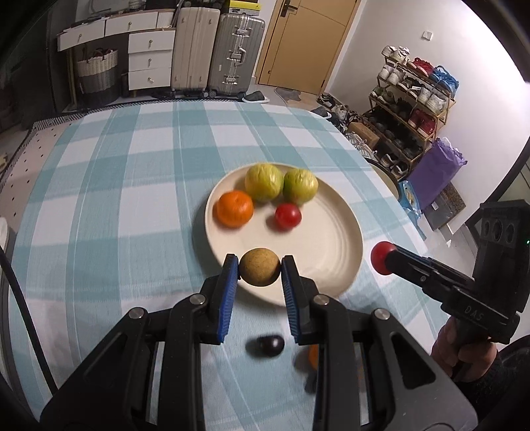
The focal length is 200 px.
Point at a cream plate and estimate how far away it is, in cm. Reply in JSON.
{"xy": [331, 252], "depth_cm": 24.4}
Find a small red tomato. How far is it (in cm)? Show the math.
Location: (287, 216)
Endpoints: (273, 217), (302, 217)
Size in the image = 302 - 273 = 29 px
Real size ≈ 3.4 cm
Distance = focal length * real size / size in the image = 200 * 3.4 / 29 = 23.4 cm
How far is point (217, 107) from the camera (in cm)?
42.1
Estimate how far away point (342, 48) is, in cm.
174.6
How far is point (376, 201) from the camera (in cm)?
34.9
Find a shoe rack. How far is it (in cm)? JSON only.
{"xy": [417, 96], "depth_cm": 98.7}
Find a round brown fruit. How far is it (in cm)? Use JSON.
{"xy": [259, 270], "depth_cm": 11.6}
